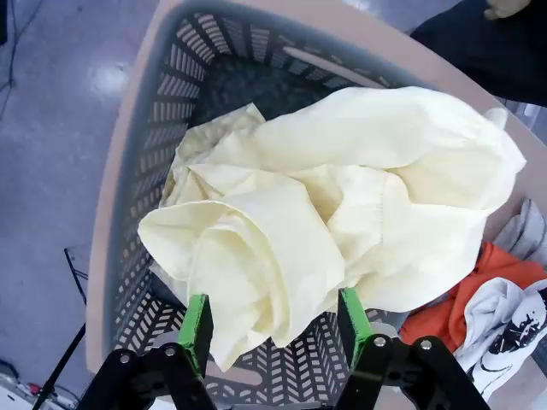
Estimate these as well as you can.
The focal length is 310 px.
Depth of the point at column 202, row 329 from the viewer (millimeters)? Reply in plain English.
The estimated depth of the point at column 202, row 329 from the camera is 119 mm.
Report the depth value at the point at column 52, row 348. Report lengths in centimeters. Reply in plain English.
In camera coordinates, the point at column 52, row 348 has a depth of 150.0 cm.
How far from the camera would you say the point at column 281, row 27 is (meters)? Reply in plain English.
The point at column 281, row 27 has a depth from the camera of 0.151 m.
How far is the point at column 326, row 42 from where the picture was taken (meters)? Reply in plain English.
The depth of the point at column 326, row 42 is 0.155 m.
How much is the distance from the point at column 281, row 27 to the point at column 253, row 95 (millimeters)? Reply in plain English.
Going straight from the point at column 281, row 27 to the point at column 253, row 95 covers 124 mm.
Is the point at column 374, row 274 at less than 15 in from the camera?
yes
